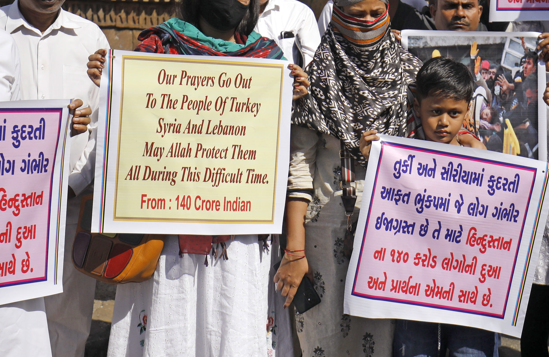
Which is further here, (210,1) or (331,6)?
(331,6)

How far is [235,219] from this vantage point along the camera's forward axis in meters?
2.96

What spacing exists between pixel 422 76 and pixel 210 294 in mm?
1155

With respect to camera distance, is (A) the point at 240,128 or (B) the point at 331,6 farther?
(B) the point at 331,6

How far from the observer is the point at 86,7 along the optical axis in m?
7.01

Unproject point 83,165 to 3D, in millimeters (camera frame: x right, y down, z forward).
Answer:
(-778, -60, 3341)

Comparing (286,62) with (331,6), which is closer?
(286,62)

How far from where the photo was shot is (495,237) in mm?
2850

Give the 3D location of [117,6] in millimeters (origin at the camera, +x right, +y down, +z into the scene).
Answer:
(-1371, -1531, 6983)

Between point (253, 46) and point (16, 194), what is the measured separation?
100 cm

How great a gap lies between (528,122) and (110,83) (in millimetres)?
1674

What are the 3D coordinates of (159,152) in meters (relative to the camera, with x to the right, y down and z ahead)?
(-0.42, -0.10, 2.96)

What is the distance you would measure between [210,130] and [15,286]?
85 centimetres

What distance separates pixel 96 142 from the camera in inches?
120

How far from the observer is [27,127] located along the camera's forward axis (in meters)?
2.84

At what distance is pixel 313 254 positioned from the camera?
306cm

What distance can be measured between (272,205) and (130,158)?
0.55 m

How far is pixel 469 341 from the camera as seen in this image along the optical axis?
9.53 feet

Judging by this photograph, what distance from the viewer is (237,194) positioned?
2.96 metres

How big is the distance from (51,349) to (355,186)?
1371 millimetres

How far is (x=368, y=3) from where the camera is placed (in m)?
2.85
